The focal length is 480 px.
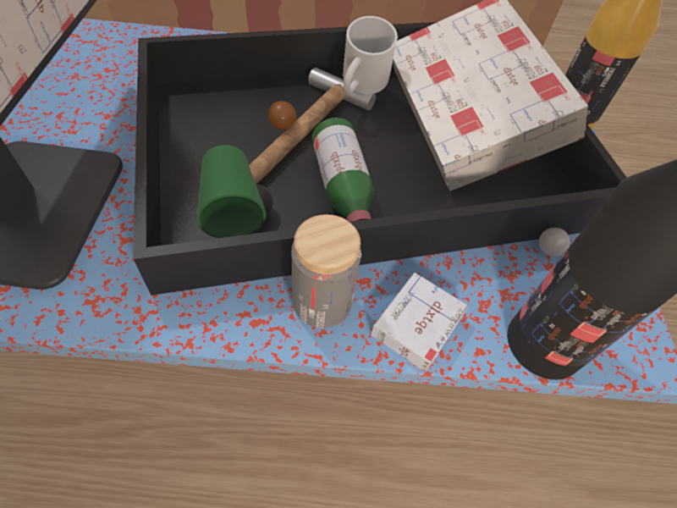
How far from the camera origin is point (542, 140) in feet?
2.078

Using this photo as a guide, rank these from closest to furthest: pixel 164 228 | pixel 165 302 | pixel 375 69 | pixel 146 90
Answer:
pixel 165 302 < pixel 164 228 < pixel 146 90 < pixel 375 69

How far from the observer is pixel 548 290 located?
1.530 ft

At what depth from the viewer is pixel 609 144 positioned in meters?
1.759

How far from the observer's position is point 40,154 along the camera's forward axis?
65.8cm

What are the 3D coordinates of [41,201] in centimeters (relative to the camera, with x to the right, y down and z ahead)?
(-37.5, -6.6, 61.3)

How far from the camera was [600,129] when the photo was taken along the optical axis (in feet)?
5.922

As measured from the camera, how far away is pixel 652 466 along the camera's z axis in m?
1.120

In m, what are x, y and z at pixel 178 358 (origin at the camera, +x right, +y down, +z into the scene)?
(-0.175, 0.114, 0.529)

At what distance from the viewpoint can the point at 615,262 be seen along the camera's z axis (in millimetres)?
378

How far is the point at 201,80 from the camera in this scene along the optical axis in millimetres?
782

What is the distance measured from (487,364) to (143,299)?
396 millimetres

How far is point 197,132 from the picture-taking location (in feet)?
2.343

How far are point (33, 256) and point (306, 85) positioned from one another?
0.471 meters

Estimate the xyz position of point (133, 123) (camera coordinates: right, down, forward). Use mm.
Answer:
(-305, -194, 720)

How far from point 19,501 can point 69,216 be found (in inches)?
29.43

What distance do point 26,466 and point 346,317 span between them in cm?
90.2

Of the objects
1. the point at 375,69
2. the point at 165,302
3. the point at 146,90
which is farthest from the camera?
the point at 375,69

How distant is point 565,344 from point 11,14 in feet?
2.231

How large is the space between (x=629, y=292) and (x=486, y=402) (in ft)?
2.844

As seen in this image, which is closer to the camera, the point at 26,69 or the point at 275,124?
the point at 26,69
